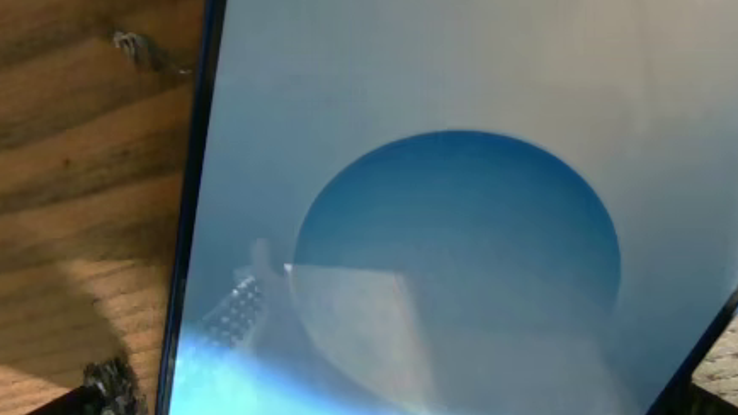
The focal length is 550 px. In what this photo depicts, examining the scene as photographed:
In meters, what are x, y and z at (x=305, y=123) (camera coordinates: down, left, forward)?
(-0.011, 0.008, 0.071)

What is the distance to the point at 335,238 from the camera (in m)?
0.08

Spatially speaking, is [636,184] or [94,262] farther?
[94,262]

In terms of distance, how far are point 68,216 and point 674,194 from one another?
0.287ft

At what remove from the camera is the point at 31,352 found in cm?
10.1

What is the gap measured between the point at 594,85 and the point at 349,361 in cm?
5.3

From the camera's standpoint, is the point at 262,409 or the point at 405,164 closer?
the point at 405,164

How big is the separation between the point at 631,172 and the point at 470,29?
0.090 ft

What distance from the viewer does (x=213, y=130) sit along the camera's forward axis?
2.88 inches

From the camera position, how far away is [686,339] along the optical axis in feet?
0.26

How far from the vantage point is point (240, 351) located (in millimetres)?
87

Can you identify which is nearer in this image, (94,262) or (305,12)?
(305,12)

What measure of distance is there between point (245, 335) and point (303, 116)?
0.04 meters

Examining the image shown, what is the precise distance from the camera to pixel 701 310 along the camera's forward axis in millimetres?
76

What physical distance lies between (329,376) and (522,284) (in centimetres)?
3.4

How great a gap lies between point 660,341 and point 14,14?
0.10 meters

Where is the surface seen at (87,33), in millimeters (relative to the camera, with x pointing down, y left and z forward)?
(-23, 37, 74)

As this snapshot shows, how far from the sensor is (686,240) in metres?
0.07

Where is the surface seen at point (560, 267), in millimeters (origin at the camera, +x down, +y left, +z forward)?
(8, -27, 75)

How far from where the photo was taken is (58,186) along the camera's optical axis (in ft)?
0.28

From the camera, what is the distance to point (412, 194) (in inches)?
2.88
